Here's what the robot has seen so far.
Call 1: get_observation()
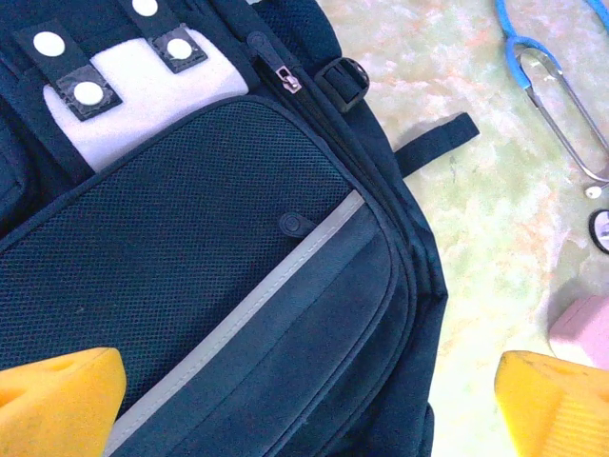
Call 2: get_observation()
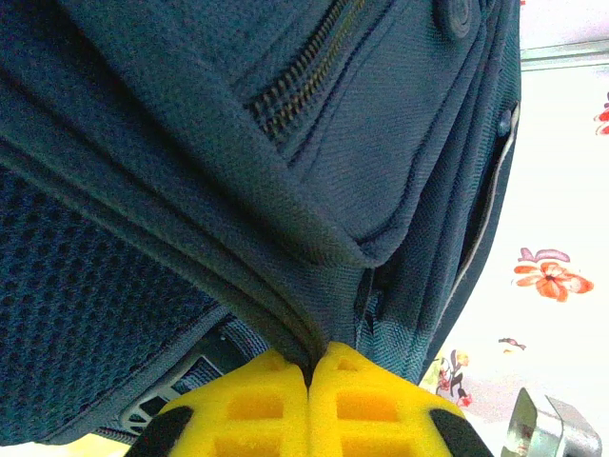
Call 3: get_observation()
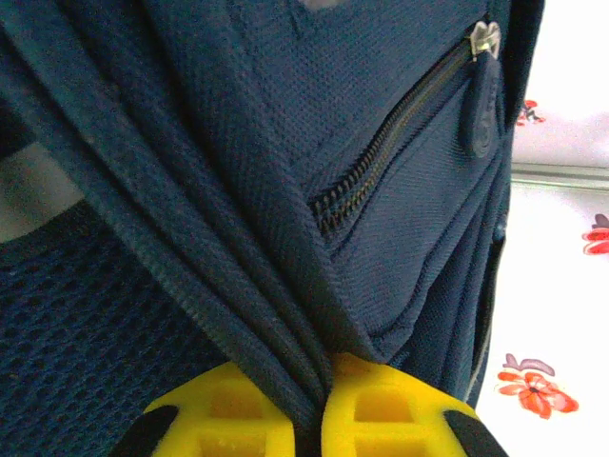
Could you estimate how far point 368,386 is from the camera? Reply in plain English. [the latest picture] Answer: Estimated at 7.1 cm.
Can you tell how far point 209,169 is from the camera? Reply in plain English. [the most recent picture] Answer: Depth: 6.2 cm.
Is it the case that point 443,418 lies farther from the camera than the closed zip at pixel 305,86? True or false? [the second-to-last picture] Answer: false
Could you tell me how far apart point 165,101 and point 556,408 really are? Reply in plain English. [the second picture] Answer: approx 19.6 cm
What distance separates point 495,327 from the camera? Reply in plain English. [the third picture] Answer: Estimated at 65.1 cm.
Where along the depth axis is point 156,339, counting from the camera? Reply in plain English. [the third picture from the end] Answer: Approximately 18.1 cm.
